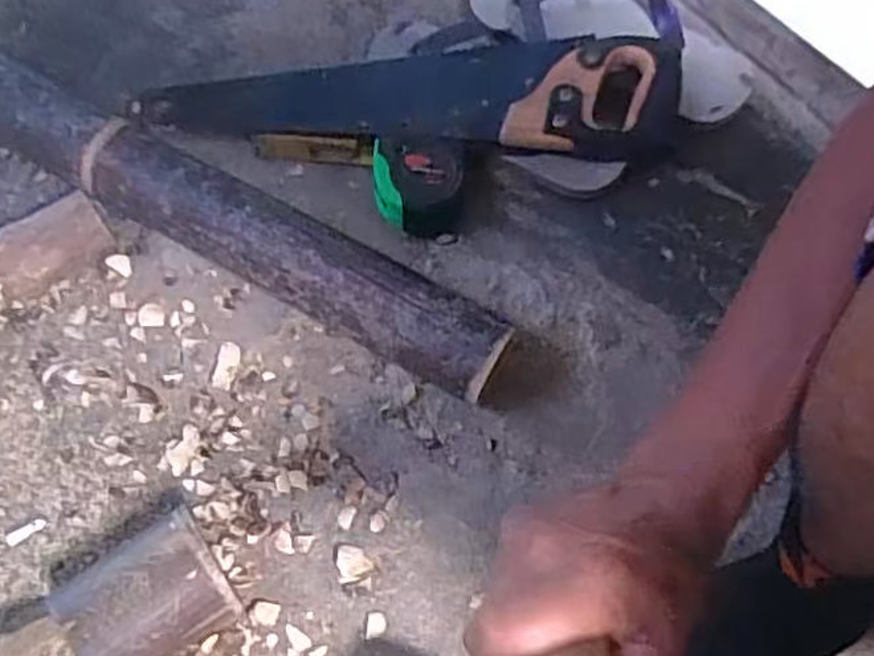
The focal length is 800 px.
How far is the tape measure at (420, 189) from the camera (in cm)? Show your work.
Edge pixels: (420, 141), (420, 240)
Real span ≈ 8.2 cm
Span in the image = 240 − 141 = 99 px
Distance from the camera = focal length × real span ÷ span in the image = 800 × 8.2 ÷ 99 = 66.3 cm
